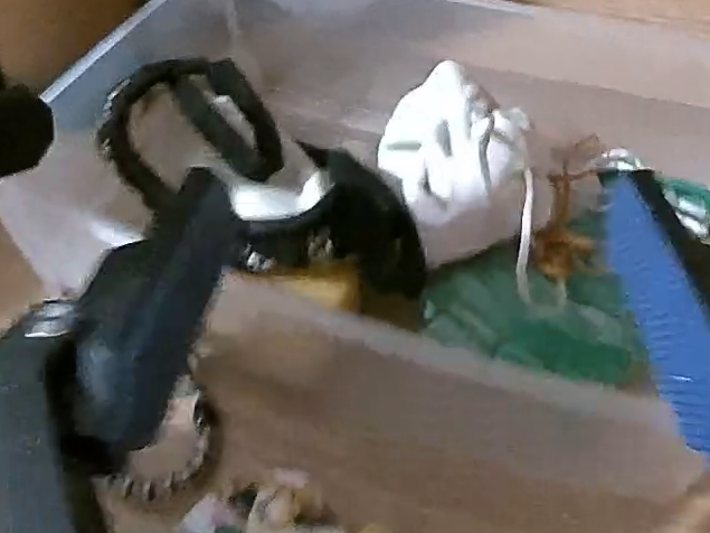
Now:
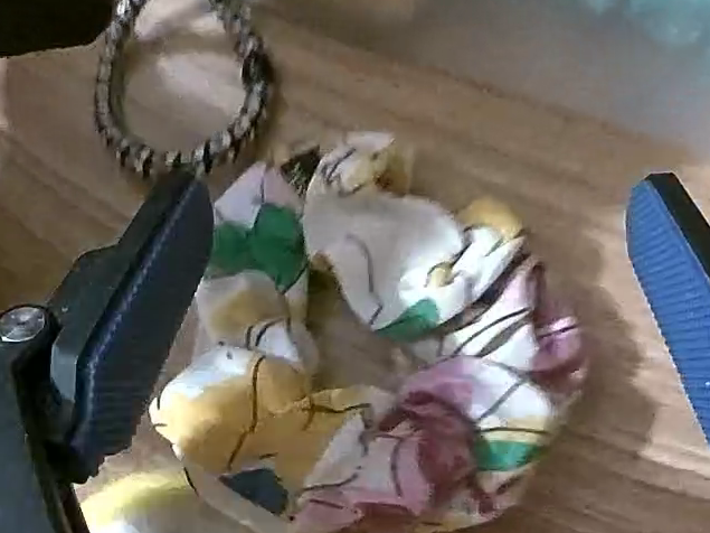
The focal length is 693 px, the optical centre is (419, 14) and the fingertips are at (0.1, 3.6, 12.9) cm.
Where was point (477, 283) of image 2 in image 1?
out of view
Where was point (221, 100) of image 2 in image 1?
[179, 437]
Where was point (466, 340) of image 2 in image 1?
out of view
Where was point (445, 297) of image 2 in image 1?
out of view
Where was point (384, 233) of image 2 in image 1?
out of view
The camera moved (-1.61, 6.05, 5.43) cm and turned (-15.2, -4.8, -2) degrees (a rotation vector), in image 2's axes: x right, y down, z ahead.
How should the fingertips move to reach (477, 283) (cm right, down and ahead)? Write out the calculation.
In image 1: out of view, so can't triangulate
Depth ≈ 11.6 cm
Right of the camera ≈ 1.0 cm
Down from the camera ≈ 4.8 cm
From the fingertips = (right, down, depth) - fingertips = (1.0, 4.8, 11.6) - (0.1, 3.6, 12.9) = (0.9, 1.2, -1.3) cm
Between the fingers? yes
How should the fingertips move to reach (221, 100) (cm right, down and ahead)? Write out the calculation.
In image 1: (179, 437)
Lens distortion: too large to triangulate
Depth ≈ 17.3 cm
Right of the camera ≈ -5.1 cm
Down from the camera ≈ 2.2 cm
From the fingertips = (right, down, depth) - fingertips = (-5.1, 2.2, 17.3) - (0.1, 3.6, 12.9) = (-5.2, -1.4, 4.4) cm
Between the fingers? no
